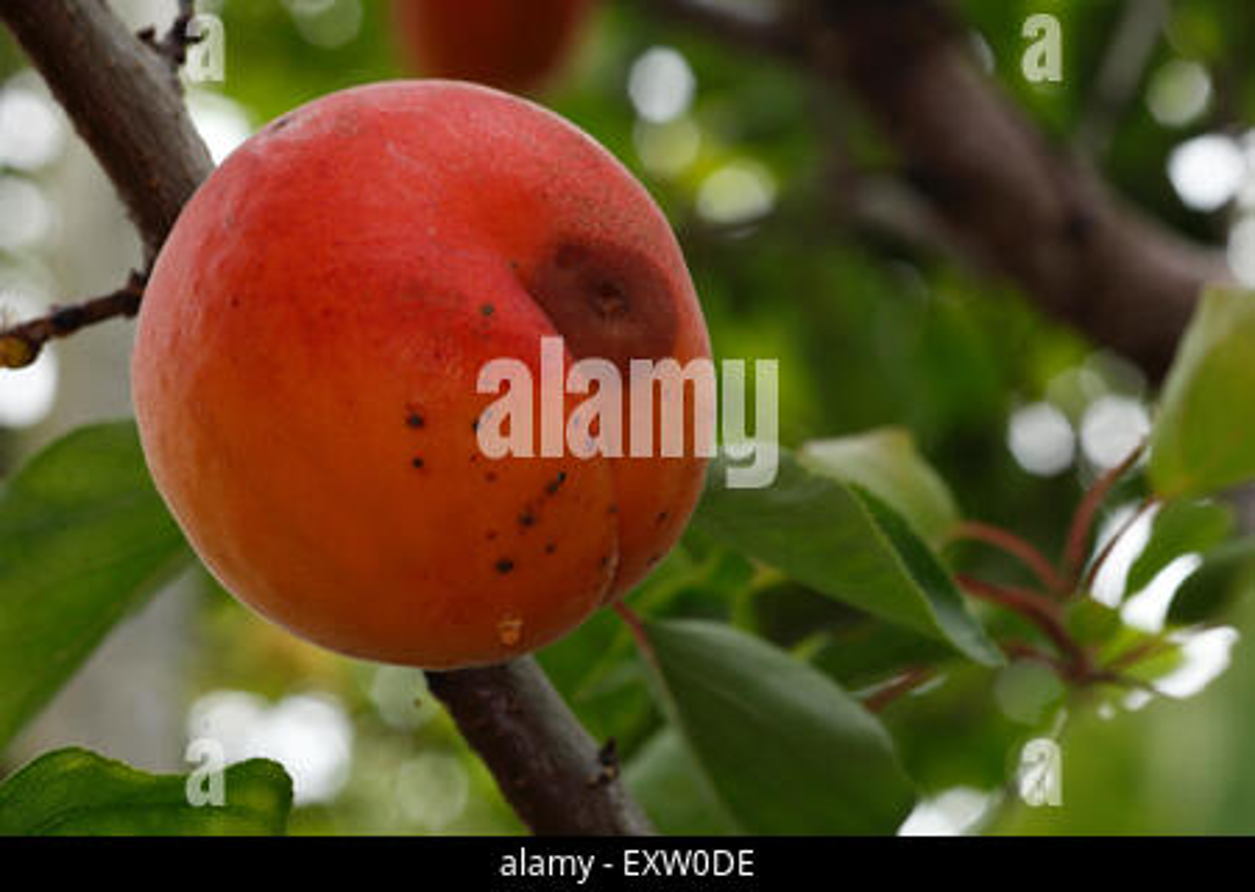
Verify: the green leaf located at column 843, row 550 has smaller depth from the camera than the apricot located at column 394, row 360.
No.
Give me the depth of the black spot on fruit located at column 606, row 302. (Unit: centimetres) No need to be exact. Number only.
22
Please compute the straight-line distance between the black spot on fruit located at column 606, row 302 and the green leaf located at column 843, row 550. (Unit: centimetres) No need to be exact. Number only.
4
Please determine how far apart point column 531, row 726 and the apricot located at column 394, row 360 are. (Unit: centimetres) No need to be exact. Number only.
5
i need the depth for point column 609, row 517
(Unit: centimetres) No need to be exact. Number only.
22
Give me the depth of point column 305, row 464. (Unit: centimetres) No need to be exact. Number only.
21
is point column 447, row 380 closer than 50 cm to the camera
Yes.
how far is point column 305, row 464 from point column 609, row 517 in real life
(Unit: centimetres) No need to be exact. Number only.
3
